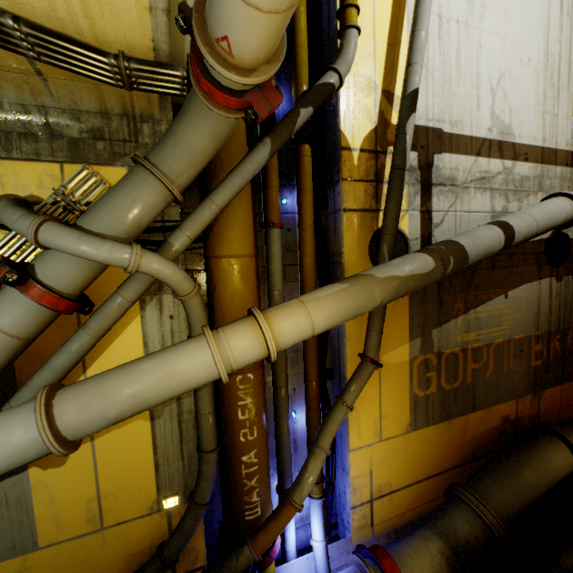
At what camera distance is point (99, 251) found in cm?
267

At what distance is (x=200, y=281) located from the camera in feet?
14.2

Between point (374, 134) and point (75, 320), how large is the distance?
16.4 ft

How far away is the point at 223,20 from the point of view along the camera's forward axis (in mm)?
1699

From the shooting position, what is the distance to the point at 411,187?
5055 mm

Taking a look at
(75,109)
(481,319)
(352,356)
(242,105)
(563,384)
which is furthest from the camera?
(563,384)

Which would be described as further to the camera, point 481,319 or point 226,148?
point 481,319

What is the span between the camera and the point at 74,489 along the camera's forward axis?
3.54 metres

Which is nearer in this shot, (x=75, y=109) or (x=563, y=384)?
(x=75, y=109)

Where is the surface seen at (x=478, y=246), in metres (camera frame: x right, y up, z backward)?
(2.64, 0.55, -4.01)

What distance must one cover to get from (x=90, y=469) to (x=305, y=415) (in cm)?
315

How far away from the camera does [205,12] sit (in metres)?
1.84

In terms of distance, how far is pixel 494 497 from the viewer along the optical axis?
468 cm

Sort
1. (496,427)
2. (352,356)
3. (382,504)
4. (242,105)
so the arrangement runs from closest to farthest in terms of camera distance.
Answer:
(242,105) → (352,356) → (382,504) → (496,427)

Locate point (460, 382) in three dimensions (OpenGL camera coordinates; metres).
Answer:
(3.48, -1.91, -5.82)

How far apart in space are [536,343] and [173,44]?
8.51m

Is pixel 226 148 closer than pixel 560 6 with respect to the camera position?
Yes

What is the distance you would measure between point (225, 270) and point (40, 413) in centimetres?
224

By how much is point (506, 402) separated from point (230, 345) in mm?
6677

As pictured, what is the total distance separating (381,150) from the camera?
4.78 metres

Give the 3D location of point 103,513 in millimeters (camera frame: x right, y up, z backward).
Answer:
(-2320, -2870, -3668)

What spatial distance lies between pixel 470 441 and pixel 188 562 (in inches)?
220

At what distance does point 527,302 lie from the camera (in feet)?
21.0
